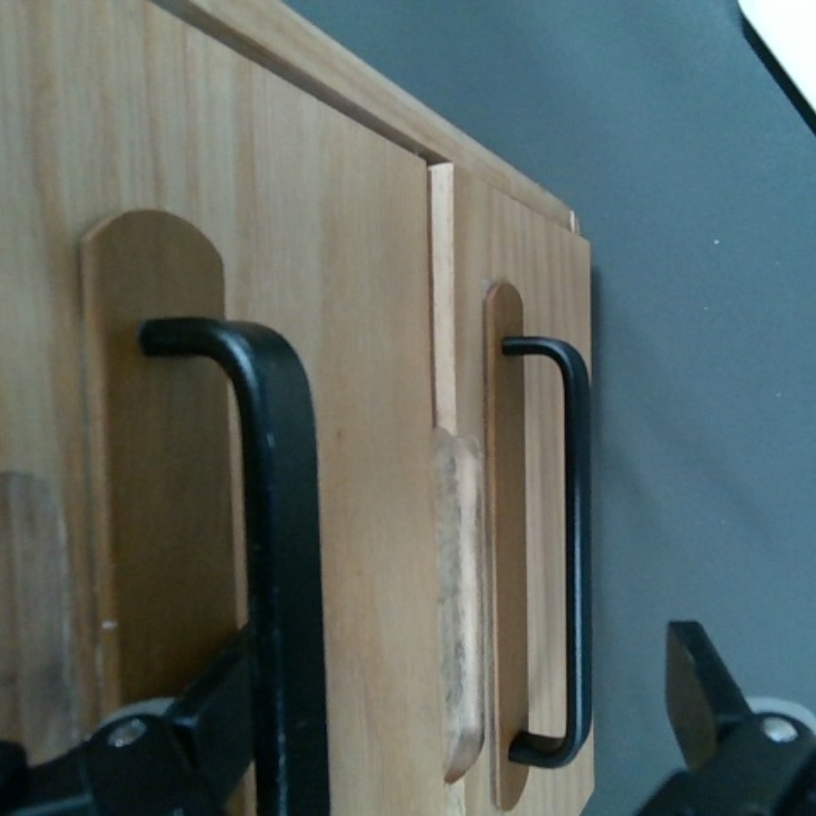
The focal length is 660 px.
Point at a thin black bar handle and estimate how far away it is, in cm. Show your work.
Location: (264, 369)
Edge pixels: (213, 320), (329, 778)
Apparent size = √((329 − 213)² + (778 − 320)²) = 472 px
Physical size ≈ 8.8 cm
Distance = focal length × physical size / apparent size = 660 × 8.8 / 472 = 12.3 cm
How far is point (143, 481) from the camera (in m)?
0.123
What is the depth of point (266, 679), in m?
0.111
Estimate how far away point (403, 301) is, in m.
0.208
